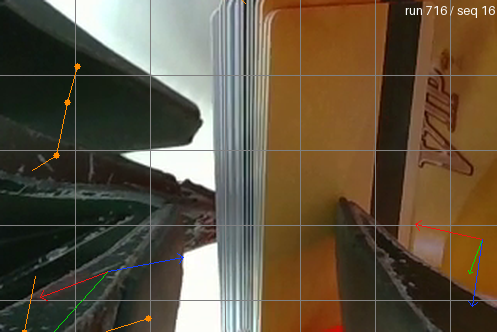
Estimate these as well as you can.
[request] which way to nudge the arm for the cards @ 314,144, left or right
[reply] right
